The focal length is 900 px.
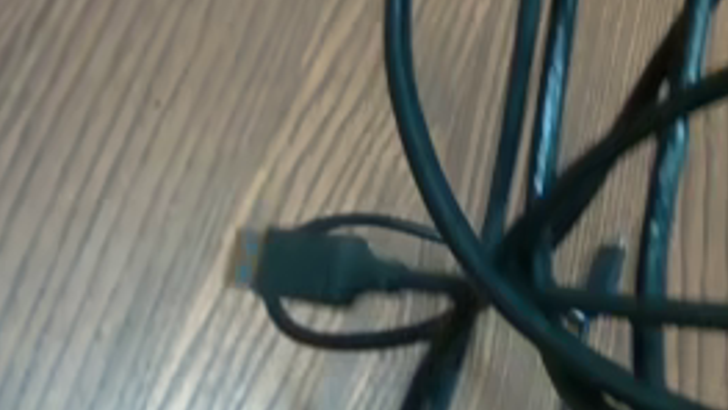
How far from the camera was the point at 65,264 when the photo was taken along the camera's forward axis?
0.359 m

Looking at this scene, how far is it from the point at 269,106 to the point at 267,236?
6.4cm

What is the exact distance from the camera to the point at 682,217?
38.4 cm

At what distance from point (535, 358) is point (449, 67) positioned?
0.146 m

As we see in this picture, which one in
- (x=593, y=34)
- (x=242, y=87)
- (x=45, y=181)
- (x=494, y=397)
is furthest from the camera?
(x=593, y=34)

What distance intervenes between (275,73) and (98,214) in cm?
9.8

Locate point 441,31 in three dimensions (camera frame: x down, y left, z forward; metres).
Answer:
(-0.081, -0.038, 0.429)

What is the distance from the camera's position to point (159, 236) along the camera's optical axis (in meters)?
0.367

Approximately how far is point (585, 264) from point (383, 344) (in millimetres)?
92

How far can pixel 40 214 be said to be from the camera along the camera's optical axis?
370mm

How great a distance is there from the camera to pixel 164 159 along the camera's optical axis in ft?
1.266

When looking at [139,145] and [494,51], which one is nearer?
[139,145]

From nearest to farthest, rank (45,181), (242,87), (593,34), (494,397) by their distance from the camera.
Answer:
(494,397)
(45,181)
(242,87)
(593,34)

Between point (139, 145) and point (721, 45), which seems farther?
point (721, 45)

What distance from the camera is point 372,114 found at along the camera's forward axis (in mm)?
403

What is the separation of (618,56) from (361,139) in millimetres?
136

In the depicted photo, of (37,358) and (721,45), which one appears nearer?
(37,358)

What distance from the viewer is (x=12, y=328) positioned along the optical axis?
1.134 ft

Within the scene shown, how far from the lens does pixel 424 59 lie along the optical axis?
421 mm

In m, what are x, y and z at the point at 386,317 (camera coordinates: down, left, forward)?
(0.044, -0.010, 0.354)

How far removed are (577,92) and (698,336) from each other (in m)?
0.128

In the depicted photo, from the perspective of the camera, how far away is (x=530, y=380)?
342 millimetres

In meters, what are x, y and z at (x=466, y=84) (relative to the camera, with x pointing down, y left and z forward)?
(-0.055, -0.048, 0.415)
